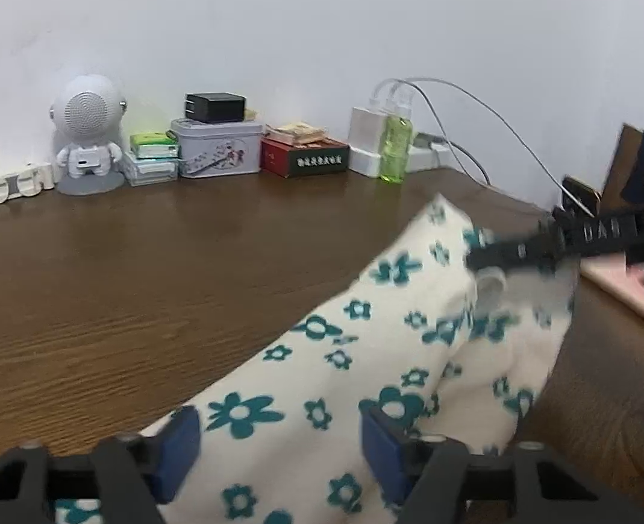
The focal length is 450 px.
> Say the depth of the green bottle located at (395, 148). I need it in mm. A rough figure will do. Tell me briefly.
It's about 572 millimetres away.
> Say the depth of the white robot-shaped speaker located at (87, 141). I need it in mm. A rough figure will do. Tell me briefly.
It's about 430 millimetres away.
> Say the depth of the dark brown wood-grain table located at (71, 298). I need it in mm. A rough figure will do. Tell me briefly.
It's about 267 millimetres away.
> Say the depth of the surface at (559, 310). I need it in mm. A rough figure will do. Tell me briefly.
It's about 232 millimetres away.
